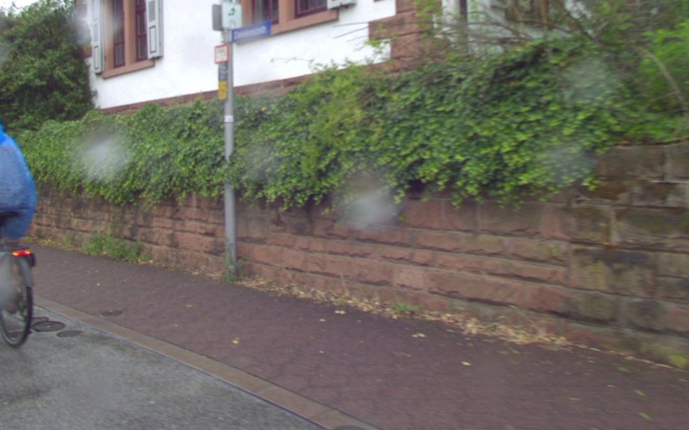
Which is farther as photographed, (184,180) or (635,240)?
(184,180)

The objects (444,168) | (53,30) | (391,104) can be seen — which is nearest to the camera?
(444,168)

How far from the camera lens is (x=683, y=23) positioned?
6382 mm

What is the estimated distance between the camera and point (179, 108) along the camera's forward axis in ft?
38.2

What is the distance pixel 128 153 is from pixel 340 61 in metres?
3.35

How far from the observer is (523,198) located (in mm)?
4976

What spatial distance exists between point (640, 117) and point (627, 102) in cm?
15

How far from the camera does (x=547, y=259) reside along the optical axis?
4.98m

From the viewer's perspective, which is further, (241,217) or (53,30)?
(53,30)

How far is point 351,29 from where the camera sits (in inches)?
337

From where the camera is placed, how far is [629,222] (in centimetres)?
459

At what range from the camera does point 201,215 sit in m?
7.80

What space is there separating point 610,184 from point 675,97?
4.93 feet

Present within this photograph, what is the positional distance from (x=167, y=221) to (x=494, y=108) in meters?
4.80

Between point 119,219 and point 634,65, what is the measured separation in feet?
23.2

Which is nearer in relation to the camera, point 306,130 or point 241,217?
point 306,130

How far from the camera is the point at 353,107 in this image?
20.1 feet

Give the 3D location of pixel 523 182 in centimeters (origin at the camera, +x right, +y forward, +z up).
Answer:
(132, 497, 24)

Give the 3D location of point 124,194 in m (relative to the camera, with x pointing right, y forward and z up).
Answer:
(-3.16, 8.84, 0.26)

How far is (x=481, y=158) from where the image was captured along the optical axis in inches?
203

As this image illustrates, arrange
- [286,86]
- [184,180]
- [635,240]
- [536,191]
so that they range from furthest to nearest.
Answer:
[286,86]
[184,180]
[536,191]
[635,240]

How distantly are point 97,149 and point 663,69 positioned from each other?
8095mm

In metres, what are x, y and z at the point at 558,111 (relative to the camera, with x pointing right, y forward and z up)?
(1.56, 4.91, 0.75)
